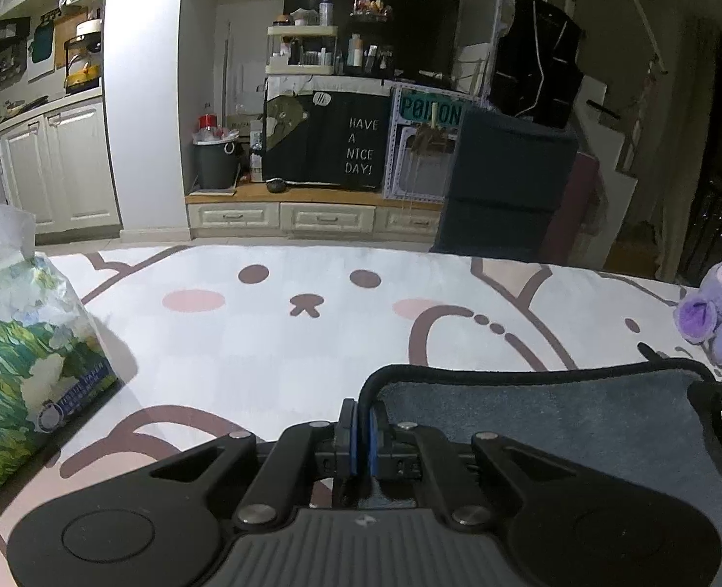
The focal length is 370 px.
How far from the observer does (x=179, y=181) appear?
162.4 centimetres

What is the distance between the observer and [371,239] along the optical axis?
1.915 m

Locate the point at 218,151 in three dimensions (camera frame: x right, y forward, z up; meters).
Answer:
(-0.710, 1.634, 0.725)

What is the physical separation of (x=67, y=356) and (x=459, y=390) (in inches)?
8.19

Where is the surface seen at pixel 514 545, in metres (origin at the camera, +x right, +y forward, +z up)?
(0.025, 0.045, -0.041)

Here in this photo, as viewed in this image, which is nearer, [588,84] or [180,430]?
[180,430]

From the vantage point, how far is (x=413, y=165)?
5.590 feet

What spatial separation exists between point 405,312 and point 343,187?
1.675m

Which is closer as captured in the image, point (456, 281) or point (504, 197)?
point (456, 281)

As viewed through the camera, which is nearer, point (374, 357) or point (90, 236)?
point (374, 357)

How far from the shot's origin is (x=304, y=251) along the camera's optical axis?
12.29 inches

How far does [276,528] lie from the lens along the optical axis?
0.054 meters

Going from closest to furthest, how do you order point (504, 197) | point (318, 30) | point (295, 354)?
point (295, 354)
point (504, 197)
point (318, 30)

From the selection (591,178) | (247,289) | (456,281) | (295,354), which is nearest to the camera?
(295,354)

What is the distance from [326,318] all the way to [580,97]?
6.488 ft

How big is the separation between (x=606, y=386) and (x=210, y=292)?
0.942 feet

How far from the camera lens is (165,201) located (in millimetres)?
1679

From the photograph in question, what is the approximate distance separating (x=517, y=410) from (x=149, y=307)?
0.253 metres

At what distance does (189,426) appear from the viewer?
16.4 cm

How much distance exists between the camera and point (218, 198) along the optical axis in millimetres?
1714

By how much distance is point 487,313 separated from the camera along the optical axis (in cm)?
26.7

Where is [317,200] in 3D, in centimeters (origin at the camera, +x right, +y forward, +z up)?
(-21.6, 176.8, 46.2)

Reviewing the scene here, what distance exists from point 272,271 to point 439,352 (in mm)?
144
